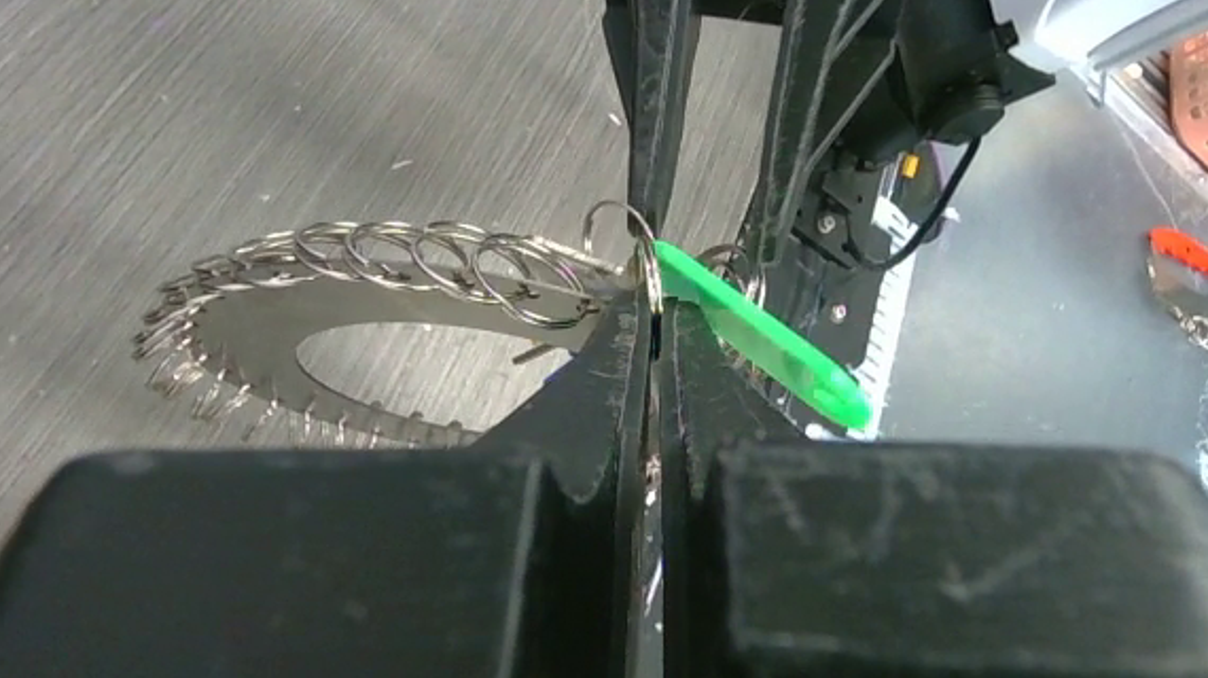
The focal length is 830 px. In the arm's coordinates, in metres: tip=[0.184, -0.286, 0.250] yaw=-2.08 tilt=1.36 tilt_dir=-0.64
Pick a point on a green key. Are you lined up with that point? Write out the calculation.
Green key: pixel (738, 323)
Where the gripper would land if it went straight down: (352, 468)
Error right in the picture ≈ 0.016 m
Error up in the picture ≈ -0.002 m
Picture right, in the arm's axes = (cos(yaw), sin(yaw)) = (cos(-2.08), sin(-2.08)) = (-0.487, -0.873)
Picture up, in the arm's axes = (-sin(yaw), cos(yaw)) = (0.873, -0.487)
Move = error right * picture right + error up * picture up = 0.016 * (-0.487, -0.873) + (-0.002) * (0.873, -0.487) = (-0.010, -0.013) m
New position = tip + move = (0.184, -0.286) + (-0.010, -0.013) = (0.174, -0.299) m
Length of the move = sqrt((-0.010)^2 + (-0.013)^2) = 0.016 m
Lined up (within 0.02 m)? 0.016 < 0.02, so yes
